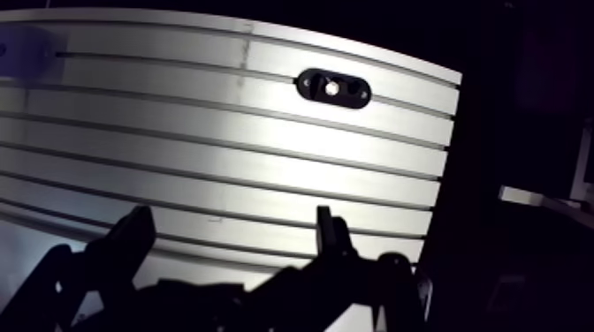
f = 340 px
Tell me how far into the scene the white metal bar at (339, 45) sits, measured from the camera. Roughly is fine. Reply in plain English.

Close to 44 cm.

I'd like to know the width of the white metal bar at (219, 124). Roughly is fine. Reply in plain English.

About 4 cm.

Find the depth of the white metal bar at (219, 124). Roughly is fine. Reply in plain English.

The camera is 45 cm from the white metal bar at (219, 124).

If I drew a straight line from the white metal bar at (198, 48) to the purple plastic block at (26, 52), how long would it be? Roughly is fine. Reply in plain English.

Roughly 26 cm.

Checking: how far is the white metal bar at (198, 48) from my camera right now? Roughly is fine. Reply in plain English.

42 cm, roughly.

